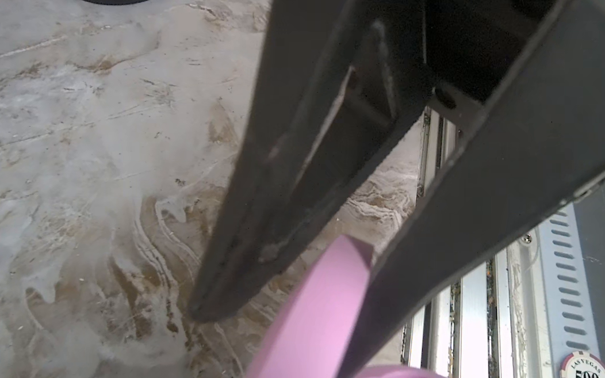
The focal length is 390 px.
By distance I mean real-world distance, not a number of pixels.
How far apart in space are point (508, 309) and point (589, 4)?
290 millimetres

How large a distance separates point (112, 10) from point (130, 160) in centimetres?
22.3

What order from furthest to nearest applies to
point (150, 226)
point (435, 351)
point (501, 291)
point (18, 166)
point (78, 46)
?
1. point (78, 46)
2. point (18, 166)
3. point (150, 226)
4. point (501, 291)
5. point (435, 351)

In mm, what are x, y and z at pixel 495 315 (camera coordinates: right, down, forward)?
(154, 95, 280)

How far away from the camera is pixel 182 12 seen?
0.511m

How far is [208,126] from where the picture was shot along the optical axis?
1.315ft

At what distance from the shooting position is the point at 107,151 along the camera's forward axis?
0.384 metres

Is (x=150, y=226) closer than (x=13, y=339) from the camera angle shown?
No

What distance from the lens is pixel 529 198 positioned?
5.0cm

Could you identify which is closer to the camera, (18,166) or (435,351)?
(435,351)

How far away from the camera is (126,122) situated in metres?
0.404

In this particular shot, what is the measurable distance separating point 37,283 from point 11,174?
4.04 inches

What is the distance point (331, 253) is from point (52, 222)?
33.3 centimetres

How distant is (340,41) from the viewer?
0.065 metres

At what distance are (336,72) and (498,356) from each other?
0.274 metres

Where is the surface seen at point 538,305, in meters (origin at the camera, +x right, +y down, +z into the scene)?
(0.193, 0.089, 0.278)

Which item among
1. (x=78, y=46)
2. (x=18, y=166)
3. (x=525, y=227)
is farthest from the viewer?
(x=78, y=46)

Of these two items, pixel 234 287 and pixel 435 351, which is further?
pixel 435 351

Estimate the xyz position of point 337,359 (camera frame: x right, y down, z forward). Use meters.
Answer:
(0.006, 0.025, 0.060)

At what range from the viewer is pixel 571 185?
0.156ft

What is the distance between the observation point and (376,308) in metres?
0.064

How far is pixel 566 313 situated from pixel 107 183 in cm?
39.1

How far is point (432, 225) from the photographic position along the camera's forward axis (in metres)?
0.058
